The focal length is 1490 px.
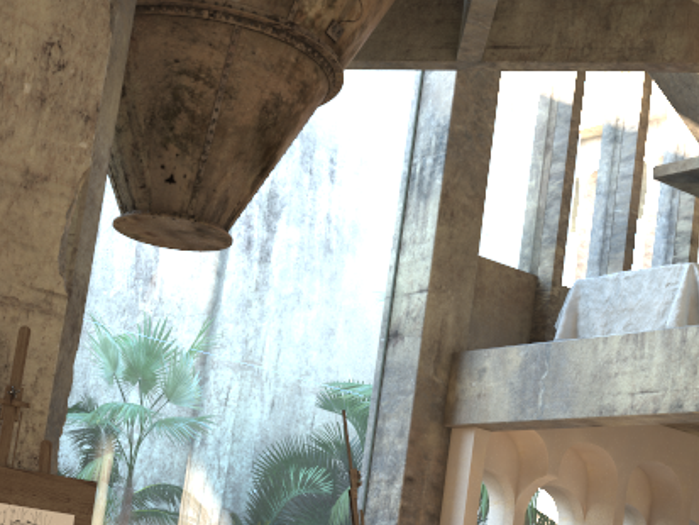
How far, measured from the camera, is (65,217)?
617 cm

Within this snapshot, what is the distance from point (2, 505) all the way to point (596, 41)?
7.54 m

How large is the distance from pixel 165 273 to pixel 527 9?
4357cm

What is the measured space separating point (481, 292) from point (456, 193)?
39.6 inches

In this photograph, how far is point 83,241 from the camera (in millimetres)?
7881

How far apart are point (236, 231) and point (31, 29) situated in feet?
167

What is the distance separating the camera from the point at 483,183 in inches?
587

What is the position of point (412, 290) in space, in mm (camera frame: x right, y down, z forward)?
(590, 278, 14508)

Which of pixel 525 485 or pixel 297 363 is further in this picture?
pixel 297 363

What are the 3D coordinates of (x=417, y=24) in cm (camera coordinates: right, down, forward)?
(51, -186, 1212)

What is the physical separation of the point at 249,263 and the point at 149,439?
7799mm

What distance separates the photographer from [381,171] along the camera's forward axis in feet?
198

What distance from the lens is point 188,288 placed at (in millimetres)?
55418

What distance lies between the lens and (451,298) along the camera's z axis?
570 inches

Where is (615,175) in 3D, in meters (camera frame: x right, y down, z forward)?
(2.77, -0.89, 16.30)

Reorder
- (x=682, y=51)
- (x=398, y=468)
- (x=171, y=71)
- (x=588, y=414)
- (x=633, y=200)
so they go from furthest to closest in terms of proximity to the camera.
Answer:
(x=633, y=200), (x=398, y=468), (x=588, y=414), (x=682, y=51), (x=171, y=71)

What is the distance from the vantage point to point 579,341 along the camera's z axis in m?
13.1

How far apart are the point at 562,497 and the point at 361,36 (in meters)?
44.5

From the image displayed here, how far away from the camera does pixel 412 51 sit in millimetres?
12067

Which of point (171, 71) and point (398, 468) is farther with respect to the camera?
point (398, 468)

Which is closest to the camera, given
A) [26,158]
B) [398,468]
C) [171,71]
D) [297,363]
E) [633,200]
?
[26,158]

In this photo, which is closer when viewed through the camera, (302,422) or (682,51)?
(682,51)

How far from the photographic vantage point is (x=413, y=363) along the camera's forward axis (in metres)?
14.2
